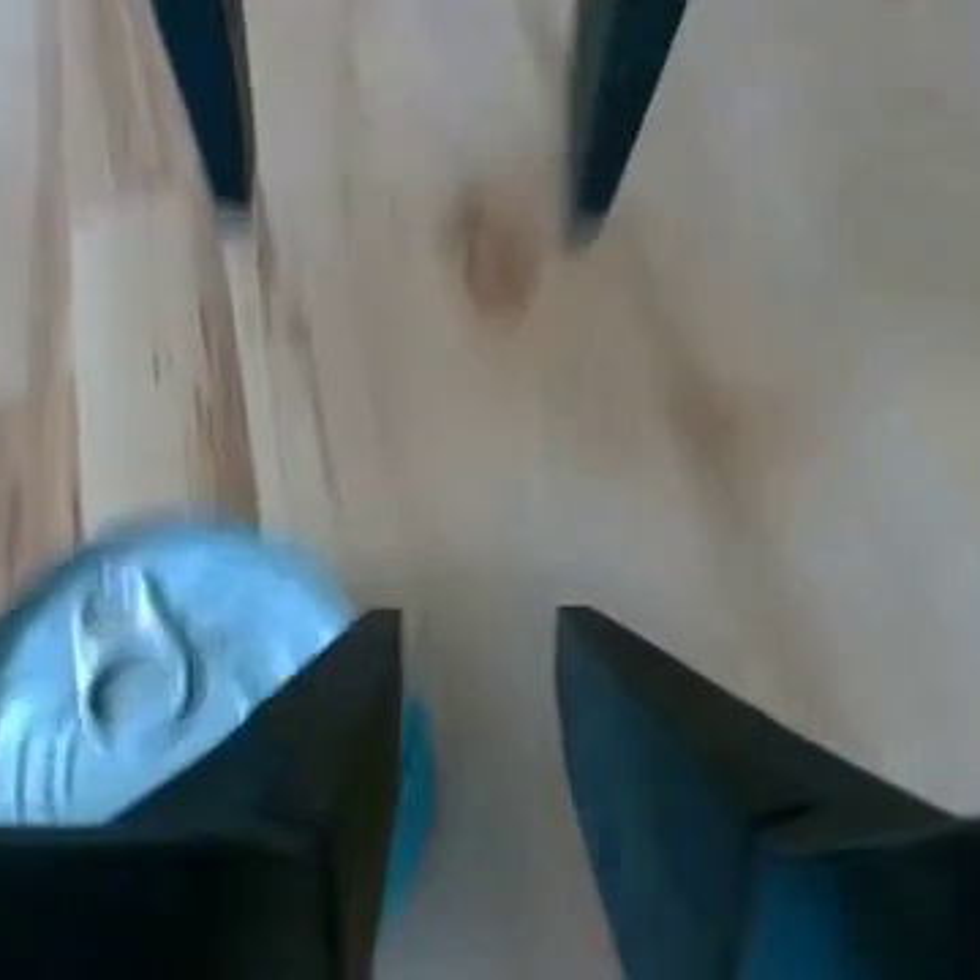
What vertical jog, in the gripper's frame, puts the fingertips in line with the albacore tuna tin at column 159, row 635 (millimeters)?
The up/down offset of the albacore tuna tin at column 159, row 635 from the tool axis, in the tool frame, is 20mm down.
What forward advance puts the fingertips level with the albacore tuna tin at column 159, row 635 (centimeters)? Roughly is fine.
The forward distance from the fingertips along the gripper's pointing direction to the albacore tuna tin at column 159, row 635 is 4cm.
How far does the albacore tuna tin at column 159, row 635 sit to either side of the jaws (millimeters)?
Taken left-right from the claw, the albacore tuna tin at column 159, row 635 is located 54mm left.
